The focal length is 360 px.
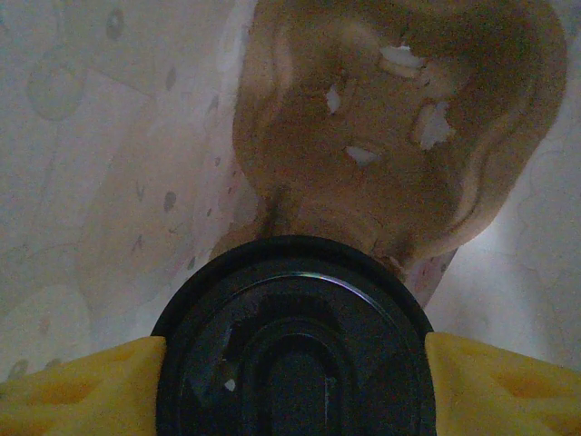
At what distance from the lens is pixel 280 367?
0.09 m

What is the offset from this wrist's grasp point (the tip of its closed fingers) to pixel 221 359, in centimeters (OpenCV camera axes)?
(-1.8, -0.1, -0.6)

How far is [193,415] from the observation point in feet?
0.27

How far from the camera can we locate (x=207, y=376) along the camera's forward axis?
0.09 m

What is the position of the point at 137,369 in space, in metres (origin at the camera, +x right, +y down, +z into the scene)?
(-0.033, 0.033, 0.076)

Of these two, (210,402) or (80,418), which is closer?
(80,418)

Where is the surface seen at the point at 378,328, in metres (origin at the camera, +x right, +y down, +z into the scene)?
(0.022, 0.028, 0.091)

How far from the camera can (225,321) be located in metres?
0.09

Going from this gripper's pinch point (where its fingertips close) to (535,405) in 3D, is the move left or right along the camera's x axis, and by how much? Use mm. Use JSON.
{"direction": "right", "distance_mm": 39}

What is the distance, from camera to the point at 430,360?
87mm

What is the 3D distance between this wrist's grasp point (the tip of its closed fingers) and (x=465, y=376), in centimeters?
4.1

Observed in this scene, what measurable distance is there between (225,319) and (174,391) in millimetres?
20

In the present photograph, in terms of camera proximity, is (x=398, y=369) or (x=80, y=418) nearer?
(x=80, y=418)

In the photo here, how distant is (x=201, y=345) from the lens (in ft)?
0.29

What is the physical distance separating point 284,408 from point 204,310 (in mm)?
31

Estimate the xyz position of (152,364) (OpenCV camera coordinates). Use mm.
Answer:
(-33, 34, 83)

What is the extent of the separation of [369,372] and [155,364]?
0.171 ft

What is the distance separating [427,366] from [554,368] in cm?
2.8

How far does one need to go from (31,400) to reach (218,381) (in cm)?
3.7

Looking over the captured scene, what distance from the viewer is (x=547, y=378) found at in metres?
0.07

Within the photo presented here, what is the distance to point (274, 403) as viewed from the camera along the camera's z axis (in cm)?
8.5

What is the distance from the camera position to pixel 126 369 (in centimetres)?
7.3
